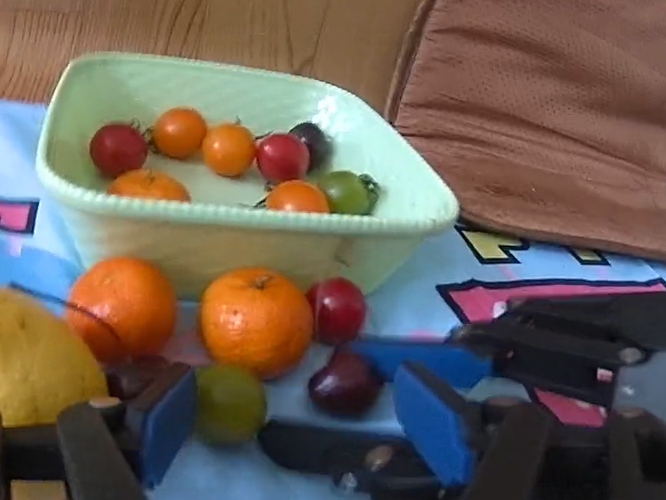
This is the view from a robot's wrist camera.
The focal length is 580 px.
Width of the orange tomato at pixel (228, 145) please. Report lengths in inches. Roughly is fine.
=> It measures about 1 inch.
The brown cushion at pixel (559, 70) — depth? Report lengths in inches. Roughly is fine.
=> It's roughly 15 inches from the lens.
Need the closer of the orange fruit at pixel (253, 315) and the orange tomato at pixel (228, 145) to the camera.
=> That would be the orange fruit.
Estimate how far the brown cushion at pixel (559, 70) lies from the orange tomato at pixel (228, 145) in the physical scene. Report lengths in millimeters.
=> Roughly 272 millimeters.
